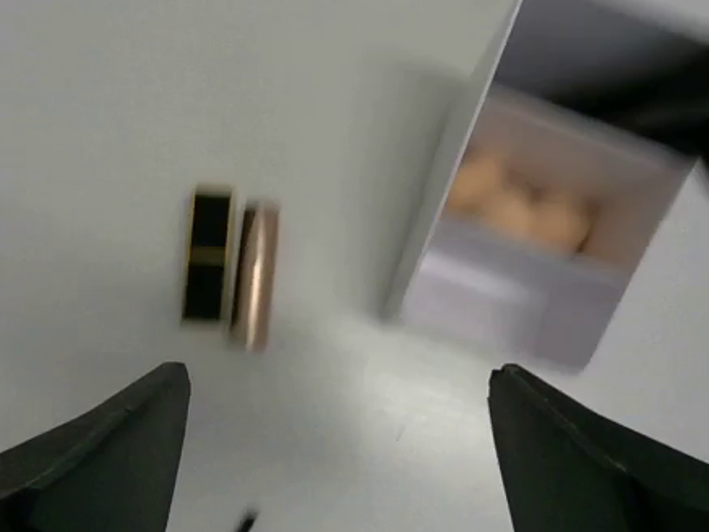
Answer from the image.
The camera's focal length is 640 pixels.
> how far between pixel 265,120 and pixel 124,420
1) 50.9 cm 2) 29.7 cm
2) 29.7 cm
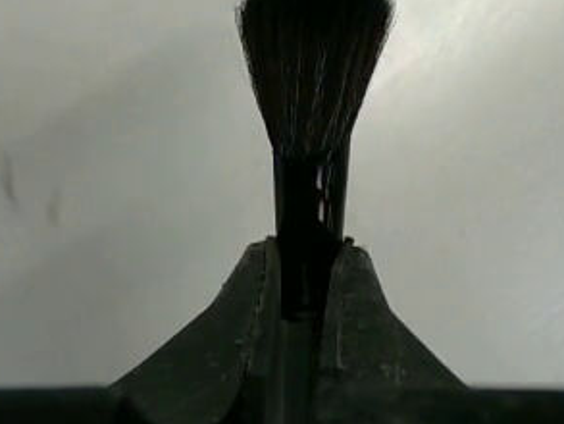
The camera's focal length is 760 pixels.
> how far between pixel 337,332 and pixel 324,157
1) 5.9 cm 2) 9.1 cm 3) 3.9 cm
3) 3.9 cm
